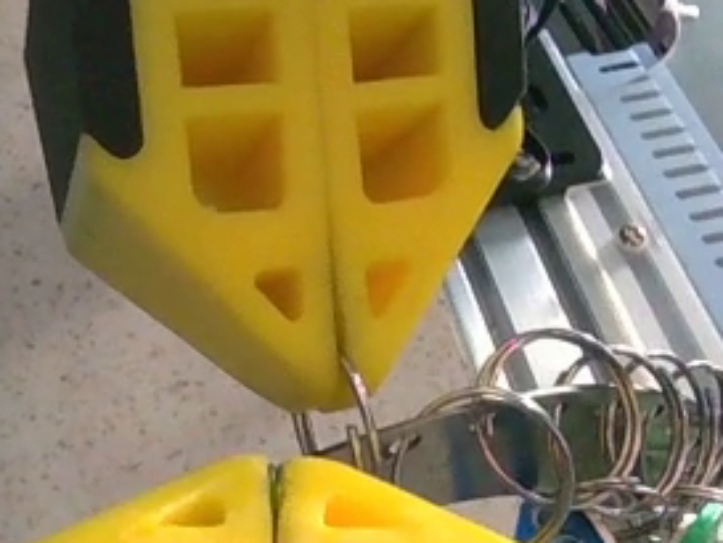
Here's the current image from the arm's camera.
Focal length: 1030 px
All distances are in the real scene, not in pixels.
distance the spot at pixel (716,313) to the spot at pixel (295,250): 0.314 m.
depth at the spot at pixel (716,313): 0.392 m.
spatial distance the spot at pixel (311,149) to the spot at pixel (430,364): 0.278 m.
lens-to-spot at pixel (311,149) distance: 0.108 m.
